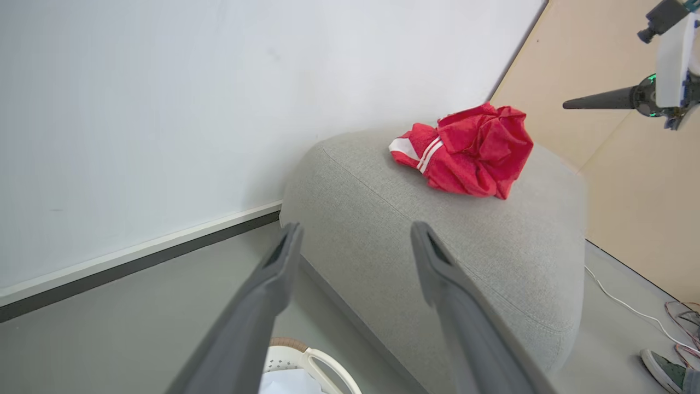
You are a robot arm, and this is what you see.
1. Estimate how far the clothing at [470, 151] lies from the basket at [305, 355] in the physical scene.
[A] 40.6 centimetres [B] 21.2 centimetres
A
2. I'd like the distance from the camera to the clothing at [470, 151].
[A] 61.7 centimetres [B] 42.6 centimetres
B
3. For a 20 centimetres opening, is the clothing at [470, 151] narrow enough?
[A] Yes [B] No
A
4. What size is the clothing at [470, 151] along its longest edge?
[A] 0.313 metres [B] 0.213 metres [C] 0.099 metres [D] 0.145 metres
B
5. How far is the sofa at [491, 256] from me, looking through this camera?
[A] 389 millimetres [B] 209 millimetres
A
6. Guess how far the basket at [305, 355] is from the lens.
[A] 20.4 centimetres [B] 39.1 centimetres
B
